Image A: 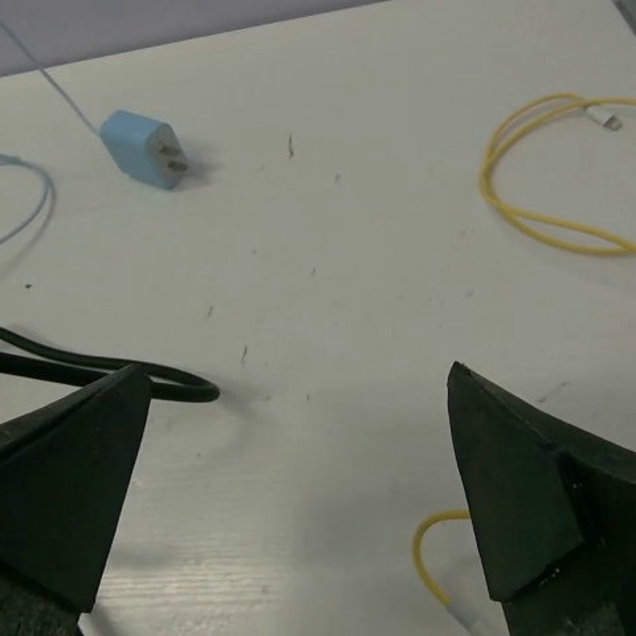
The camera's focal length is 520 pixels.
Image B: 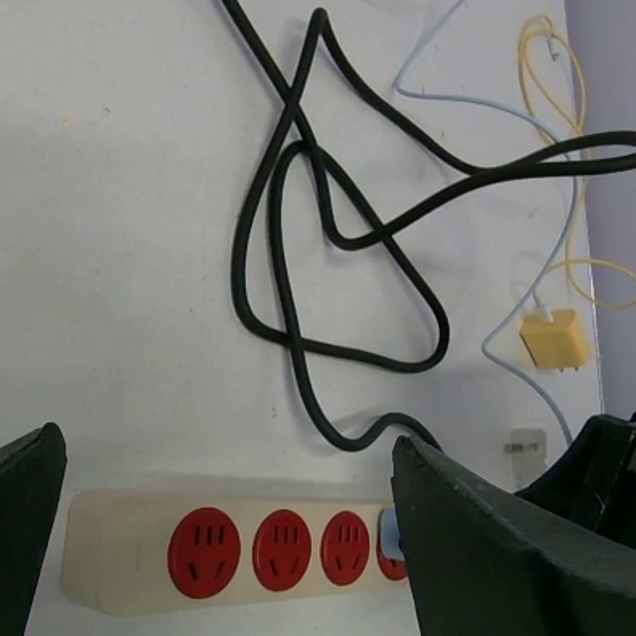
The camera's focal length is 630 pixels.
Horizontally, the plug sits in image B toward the right.
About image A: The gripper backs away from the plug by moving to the right.
